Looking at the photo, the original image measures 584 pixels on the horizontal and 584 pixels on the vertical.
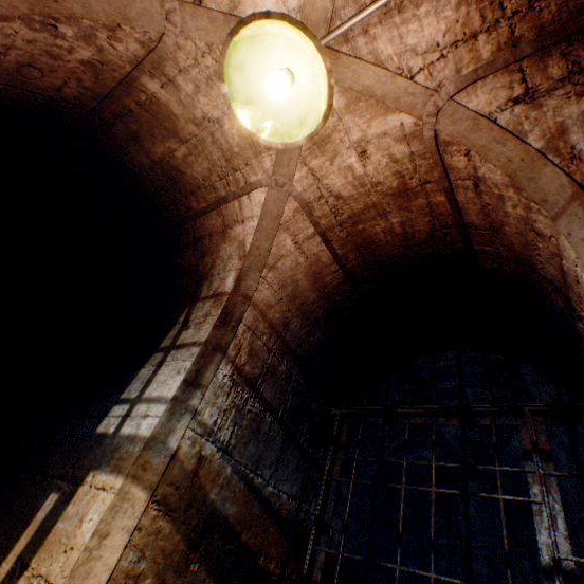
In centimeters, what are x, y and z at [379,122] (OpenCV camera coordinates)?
(47, -92, 180)

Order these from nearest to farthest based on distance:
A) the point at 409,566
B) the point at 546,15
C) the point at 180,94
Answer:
the point at 546,15, the point at 180,94, the point at 409,566

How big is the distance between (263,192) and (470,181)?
47.6 inches

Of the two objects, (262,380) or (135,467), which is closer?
(135,467)

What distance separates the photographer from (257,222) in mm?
2229

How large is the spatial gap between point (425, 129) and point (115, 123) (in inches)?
76.3

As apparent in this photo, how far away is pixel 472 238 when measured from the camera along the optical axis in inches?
77.9

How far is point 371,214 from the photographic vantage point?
2.22m

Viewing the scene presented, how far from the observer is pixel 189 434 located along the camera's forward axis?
1.72 meters

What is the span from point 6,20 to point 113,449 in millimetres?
1987

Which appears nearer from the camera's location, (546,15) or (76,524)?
(546,15)

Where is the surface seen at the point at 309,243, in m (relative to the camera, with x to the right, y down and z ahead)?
(0.12, -0.34, 2.34)

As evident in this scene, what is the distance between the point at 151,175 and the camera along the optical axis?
8.41ft

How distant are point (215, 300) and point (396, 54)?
1689mm

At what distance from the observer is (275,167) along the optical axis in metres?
2.10

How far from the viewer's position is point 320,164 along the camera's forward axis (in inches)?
81.4

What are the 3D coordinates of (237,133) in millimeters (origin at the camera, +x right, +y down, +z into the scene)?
(-335, -984, 2108)

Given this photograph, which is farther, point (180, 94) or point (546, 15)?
point (180, 94)

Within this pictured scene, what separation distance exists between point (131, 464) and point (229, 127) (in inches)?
75.2

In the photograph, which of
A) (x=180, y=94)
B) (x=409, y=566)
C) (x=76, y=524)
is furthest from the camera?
(x=409, y=566)

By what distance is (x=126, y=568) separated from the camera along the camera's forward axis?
4.55 feet

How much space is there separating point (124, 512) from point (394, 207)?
2104 mm

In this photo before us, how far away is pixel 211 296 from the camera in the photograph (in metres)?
2.31
